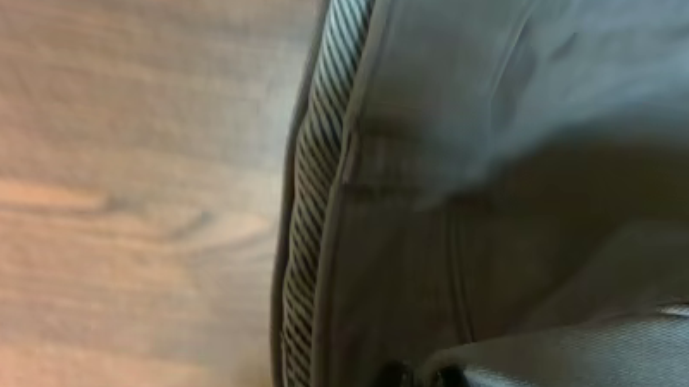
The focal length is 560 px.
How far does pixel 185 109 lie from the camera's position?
0.705 ft

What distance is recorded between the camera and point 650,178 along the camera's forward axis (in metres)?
0.180

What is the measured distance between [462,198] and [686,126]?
8.0 cm

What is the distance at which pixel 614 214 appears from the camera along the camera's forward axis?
0.599 ft

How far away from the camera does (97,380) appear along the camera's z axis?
0.346 m

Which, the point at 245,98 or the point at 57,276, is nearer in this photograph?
the point at 245,98

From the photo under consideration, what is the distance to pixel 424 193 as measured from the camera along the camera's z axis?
18.6cm

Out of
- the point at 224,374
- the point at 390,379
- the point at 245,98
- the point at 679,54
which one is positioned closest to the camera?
the point at 390,379

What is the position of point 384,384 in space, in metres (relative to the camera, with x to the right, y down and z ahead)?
(0.006, 0.028, 0.082)

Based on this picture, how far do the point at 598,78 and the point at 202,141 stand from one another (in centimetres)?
14.6

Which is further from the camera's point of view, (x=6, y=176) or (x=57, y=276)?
(x=57, y=276)

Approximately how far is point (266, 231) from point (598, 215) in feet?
0.453

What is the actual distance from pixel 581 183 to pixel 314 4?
10.7cm

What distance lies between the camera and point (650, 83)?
6.75 inches

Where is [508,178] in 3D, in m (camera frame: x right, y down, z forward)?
(0.056, -0.005, 0.185)

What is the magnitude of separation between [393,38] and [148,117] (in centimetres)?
10.2

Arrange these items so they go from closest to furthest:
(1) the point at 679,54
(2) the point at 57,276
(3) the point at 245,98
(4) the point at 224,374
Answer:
1. (1) the point at 679,54
2. (3) the point at 245,98
3. (2) the point at 57,276
4. (4) the point at 224,374

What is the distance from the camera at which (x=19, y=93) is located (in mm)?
220

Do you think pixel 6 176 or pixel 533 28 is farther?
pixel 6 176

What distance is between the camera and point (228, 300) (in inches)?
11.19

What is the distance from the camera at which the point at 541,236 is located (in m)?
0.185

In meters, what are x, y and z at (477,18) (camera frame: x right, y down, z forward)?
(0.041, -0.054, 0.168)

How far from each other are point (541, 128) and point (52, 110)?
178mm
